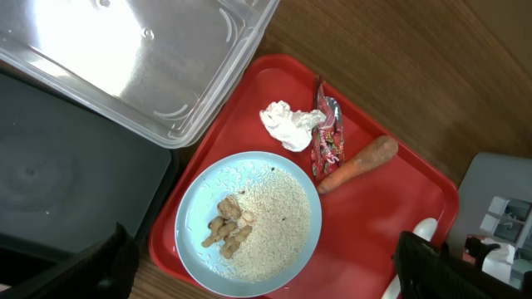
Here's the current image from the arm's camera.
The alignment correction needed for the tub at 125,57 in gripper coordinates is 0.16 metres left and 0.03 metres up.
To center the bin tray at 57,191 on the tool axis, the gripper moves 0.22 metres left and 0.09 metres down.
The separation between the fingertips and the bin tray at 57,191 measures 0.29 metres.
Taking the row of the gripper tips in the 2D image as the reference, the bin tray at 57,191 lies above it.
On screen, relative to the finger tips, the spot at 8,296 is lower.
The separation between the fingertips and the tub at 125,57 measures 0.29 metres.
